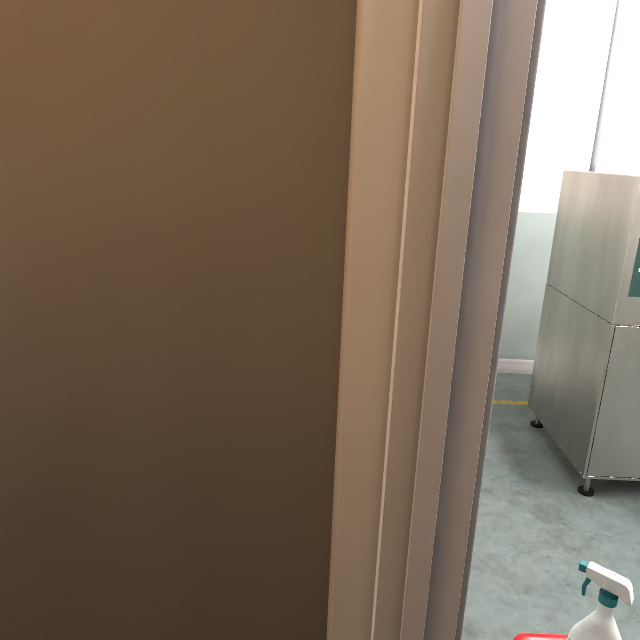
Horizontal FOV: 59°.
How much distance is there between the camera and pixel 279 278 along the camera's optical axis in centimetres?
94.3

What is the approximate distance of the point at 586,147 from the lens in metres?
3.492

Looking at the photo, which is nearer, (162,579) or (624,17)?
(162,579)

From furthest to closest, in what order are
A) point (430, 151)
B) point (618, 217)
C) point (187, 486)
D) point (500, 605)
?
1. point (618, 217)
2. point (500, 605)
3. point (187, 486)
4. point (430, 151)

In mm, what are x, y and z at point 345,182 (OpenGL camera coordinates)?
(40, 218, -896)

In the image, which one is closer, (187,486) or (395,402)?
(395,402)

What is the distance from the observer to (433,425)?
0.635 metres

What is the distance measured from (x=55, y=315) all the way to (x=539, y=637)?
1204mm

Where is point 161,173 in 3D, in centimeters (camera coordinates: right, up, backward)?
(-25.2, 23.3, -90.0)

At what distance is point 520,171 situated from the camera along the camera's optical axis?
572 mm

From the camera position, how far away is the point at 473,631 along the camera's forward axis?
177.3 cm

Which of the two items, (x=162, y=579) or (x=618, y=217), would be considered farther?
(x=618, y=217)

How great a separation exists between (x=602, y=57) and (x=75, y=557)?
12.151 feet

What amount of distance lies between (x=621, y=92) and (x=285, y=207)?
3330 millimetres

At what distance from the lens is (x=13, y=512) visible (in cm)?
109.0

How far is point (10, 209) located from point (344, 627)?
2.695 feet

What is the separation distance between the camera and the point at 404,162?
0.596 metres

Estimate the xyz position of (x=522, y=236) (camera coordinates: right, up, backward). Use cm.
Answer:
(131.1, 54.1, -365.8)

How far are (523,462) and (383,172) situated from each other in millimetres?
2512

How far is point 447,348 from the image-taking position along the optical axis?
1.997 ft

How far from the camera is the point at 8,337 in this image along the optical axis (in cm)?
98.7

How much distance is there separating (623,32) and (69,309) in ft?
11.869

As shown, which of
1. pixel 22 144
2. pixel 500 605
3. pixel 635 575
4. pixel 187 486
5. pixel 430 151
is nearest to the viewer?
pixel 430 151
